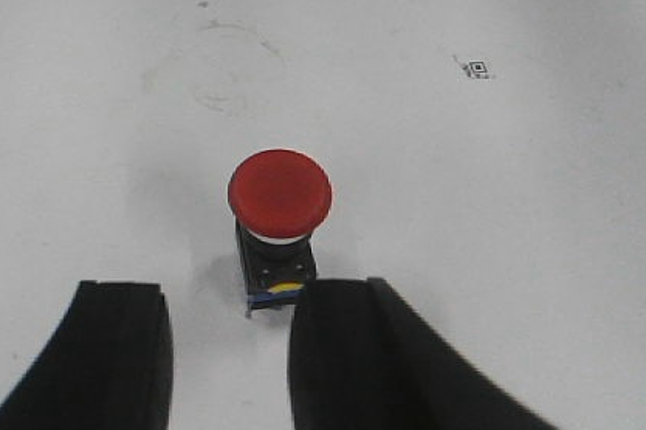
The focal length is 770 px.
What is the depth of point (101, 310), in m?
0.100
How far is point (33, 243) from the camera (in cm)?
34.9
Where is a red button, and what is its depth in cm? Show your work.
Pixel: (279, 187)
Endpoints: (228, 194), (330, 194)
Size in pixels = 330 − 228 = 102 px
Physical size ≈ 3.8 cm
Distance = focal length × physical size ÷ size in pixels = 770 × 3.8 ÷ 102 = 28.7 cm
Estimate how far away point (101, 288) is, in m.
0.106
